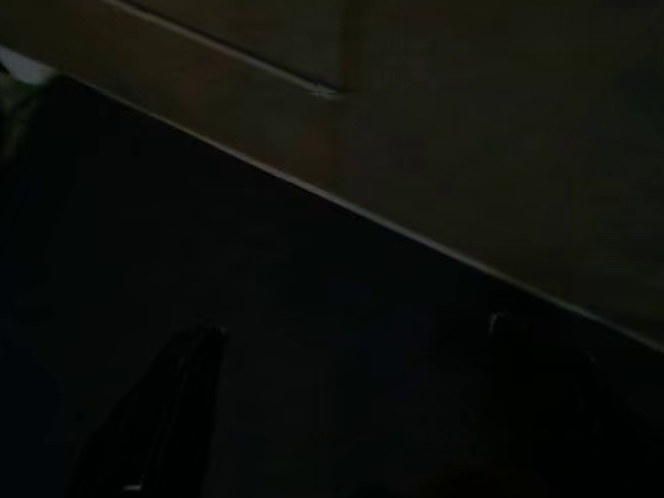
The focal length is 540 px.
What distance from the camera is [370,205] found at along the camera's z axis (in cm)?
68.6

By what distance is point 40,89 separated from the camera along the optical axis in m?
0.81

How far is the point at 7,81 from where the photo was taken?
0.83 meters

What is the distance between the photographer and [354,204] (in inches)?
27.88

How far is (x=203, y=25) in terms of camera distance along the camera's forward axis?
409 millimetres

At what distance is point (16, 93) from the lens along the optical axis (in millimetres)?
820
